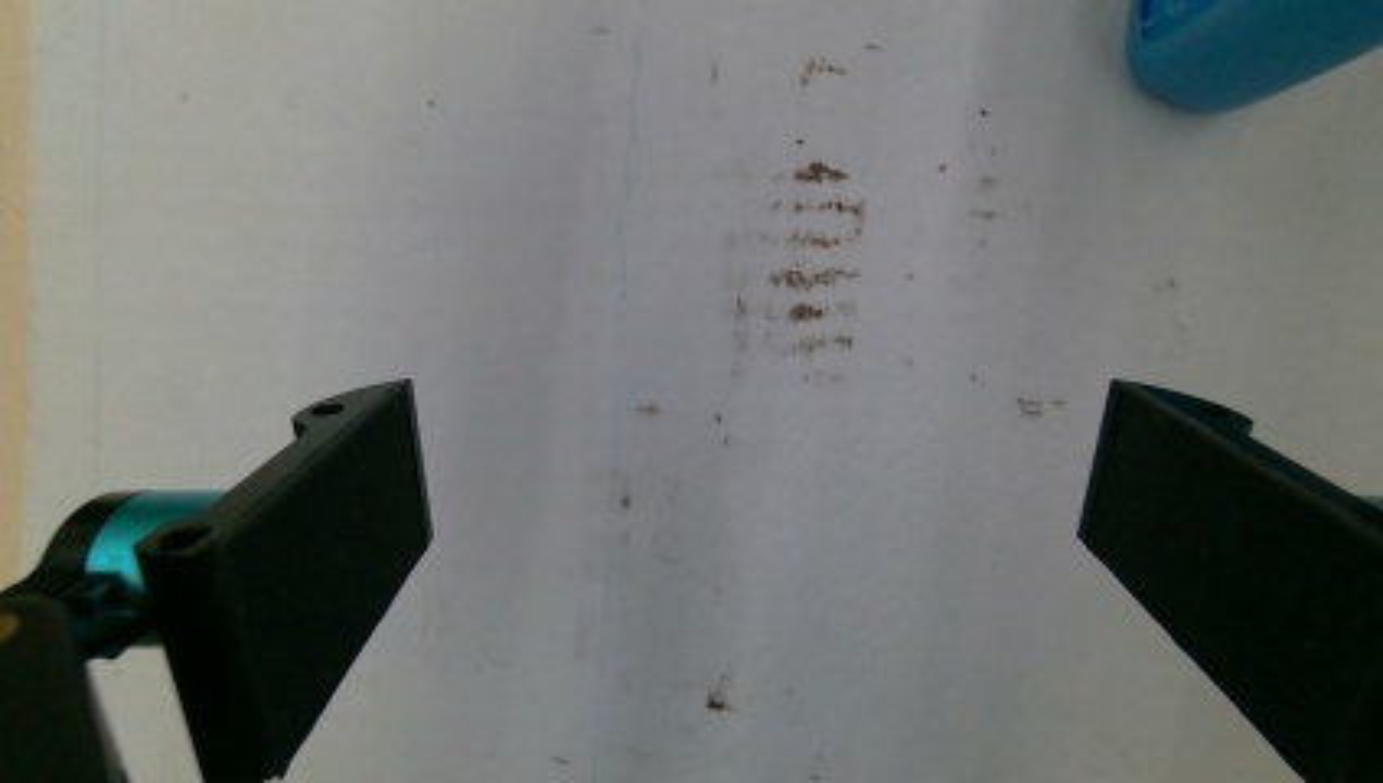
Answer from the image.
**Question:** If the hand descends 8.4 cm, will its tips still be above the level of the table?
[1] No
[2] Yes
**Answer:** 2

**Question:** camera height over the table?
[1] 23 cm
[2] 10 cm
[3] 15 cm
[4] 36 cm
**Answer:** 1

